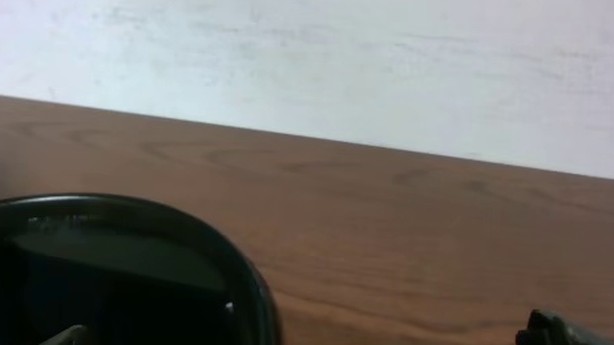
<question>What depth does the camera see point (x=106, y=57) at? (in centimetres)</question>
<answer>62.8 centimetres.</answer>
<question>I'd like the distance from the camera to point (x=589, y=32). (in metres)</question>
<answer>Close to 0.514 metres.</answer>
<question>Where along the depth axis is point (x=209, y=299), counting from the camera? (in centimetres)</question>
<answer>It's 32.5 centimetres away.</answer>
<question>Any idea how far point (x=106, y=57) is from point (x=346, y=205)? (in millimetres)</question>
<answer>Around 420 millimetres.</answer>
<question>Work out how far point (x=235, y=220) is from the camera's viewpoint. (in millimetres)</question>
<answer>About 428 millimetres from the camera.</answer>
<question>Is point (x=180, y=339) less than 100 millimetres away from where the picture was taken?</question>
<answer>no</answer>
